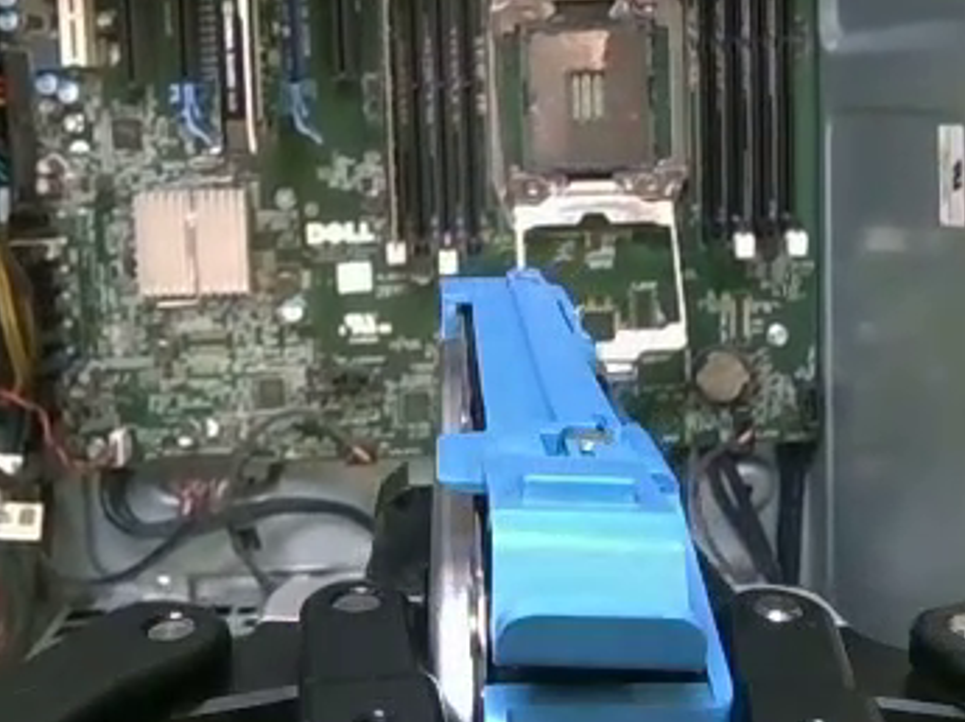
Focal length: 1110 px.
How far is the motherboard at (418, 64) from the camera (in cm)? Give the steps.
Physical span ≈ 31.8 cm
Endpoints: (11, 86), (813, 44)
Span in the image = √((813 - 11)² + (86 - 44)²) = 803 px
Depth = focal length × physical span / span in the image = 1110 × 31.8 / 803 = 44.0 cm
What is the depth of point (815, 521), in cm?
46.7
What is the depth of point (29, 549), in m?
0.433
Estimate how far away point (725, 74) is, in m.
0.440
